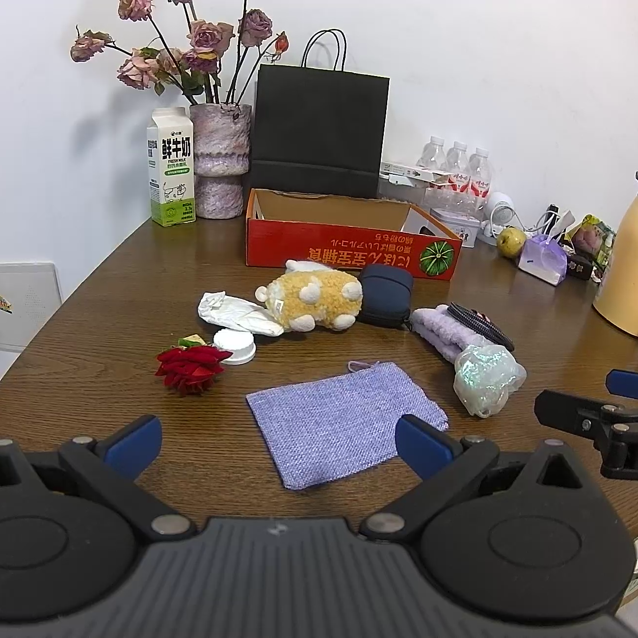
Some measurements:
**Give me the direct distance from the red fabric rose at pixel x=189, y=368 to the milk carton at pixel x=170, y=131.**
About 518 mm.

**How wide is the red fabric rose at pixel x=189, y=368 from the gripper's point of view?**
About 54 mm.

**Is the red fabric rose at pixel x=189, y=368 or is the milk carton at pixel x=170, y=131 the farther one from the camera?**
The milk carton.

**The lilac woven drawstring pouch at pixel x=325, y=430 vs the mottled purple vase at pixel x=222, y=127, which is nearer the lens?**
The lilac woven drawstring pouch.

